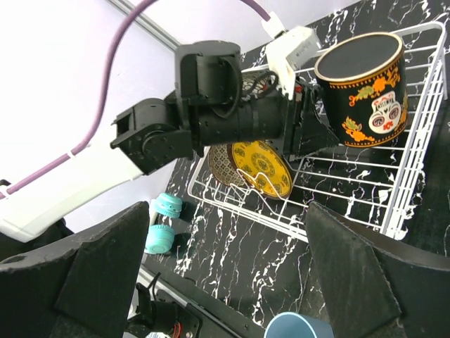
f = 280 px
Input: A person facing the same way as the camera: which side of the light blue cup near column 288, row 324 is the dark orange-decorated mug on for them, left or right?
Output: Right.
Input: Suppose two copies of the dark orange-decorated mug slid sideways at the same speed in opposite directions. Which way, left or right, is the one that exits the photo last going?
Output: Left.
Input: Which is safer from a crop that removes the bottom part of the photo, the dark orange-decorated mug or the light blue cup?
Output: The dark orange-decorated mug.
Input: Would packing the light blue cup away shrink the tally of items left of the gripper in the camera's view?
Output: No.
